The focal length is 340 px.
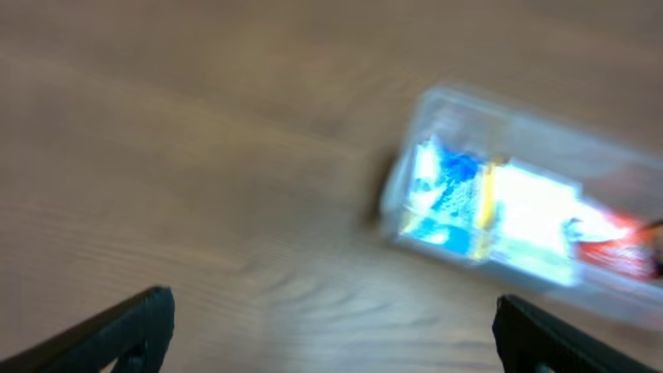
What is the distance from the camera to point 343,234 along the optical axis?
343mm

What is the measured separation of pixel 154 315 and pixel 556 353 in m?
0.095

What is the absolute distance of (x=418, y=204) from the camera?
1.076ft

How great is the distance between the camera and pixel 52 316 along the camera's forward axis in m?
0.278

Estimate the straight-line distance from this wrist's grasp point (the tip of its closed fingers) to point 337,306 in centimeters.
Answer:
22.8

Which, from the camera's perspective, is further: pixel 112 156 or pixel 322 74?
pixel 322 74

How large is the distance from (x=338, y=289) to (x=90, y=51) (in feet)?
1.353

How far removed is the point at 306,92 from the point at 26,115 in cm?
30.6

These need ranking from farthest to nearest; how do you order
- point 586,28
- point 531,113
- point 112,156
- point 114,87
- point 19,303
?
point 586,28
point 531,113
point 114,87
point 112,156
point 19,303

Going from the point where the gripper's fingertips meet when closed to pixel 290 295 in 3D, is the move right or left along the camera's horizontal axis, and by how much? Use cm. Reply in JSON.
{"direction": "left", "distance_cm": 3.7}

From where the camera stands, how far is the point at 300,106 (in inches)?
16.17

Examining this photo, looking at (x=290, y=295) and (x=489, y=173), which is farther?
(x=489, y=173)

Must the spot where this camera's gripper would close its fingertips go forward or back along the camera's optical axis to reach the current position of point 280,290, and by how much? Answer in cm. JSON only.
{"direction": "forward", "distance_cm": 21.5}

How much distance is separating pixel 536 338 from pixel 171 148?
0.370 meters

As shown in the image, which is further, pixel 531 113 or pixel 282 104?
pixel 531 113

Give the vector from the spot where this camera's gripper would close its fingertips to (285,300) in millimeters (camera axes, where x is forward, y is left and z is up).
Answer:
(212, 42, -70)

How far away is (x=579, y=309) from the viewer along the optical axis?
0.338 metres

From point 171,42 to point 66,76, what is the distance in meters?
0.125

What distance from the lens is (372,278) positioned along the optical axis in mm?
327

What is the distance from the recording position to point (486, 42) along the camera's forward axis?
0.512m

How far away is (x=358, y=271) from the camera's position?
0.328 metres

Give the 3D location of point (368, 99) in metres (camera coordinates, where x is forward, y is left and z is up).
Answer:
(0.429, -0.046, 0.111)

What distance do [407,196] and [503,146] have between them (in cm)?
11.5

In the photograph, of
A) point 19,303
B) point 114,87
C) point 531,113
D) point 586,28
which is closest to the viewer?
point 19,303

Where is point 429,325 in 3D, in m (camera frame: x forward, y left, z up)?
(0.313, -0.091, -0.129)

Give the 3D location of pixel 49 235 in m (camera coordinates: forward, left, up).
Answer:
(0.307, 0.261, -0.045)

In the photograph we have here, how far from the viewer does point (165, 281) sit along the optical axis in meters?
0.302
